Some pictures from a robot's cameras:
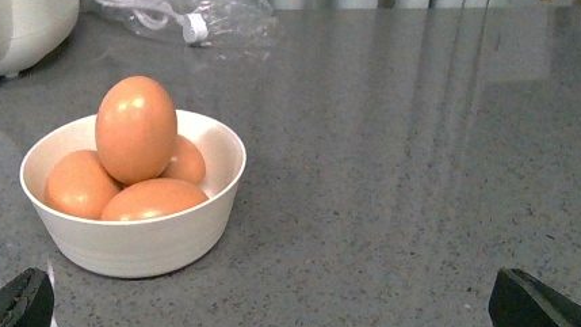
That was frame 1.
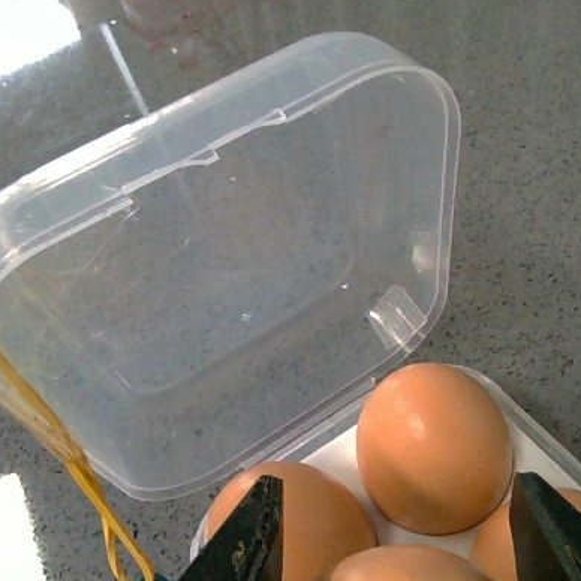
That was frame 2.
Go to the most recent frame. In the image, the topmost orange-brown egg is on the right.
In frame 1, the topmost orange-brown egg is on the left.
